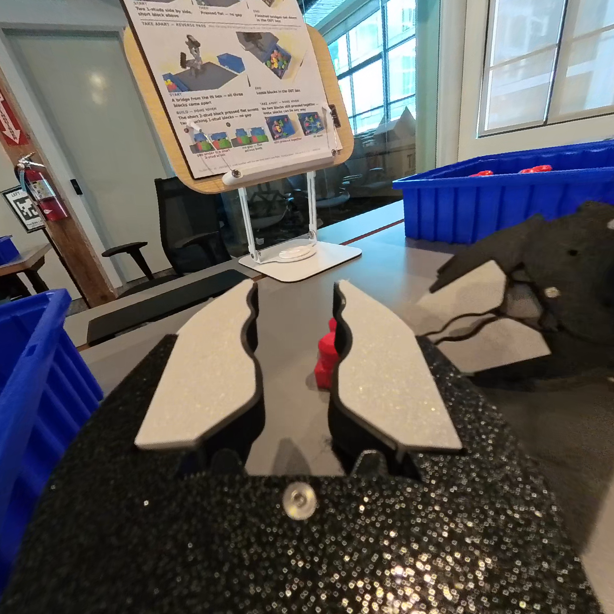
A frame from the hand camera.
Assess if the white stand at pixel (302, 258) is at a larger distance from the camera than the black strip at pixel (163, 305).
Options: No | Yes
Yes
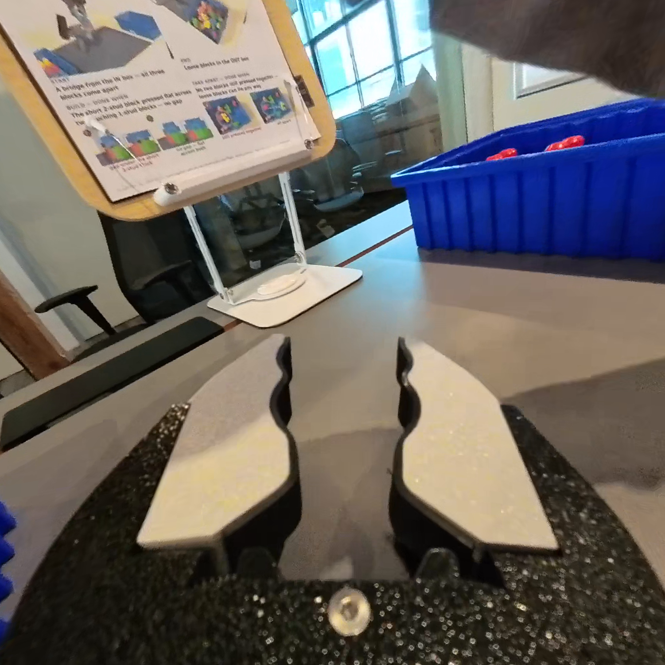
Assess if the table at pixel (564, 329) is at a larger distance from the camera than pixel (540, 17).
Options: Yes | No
Yes
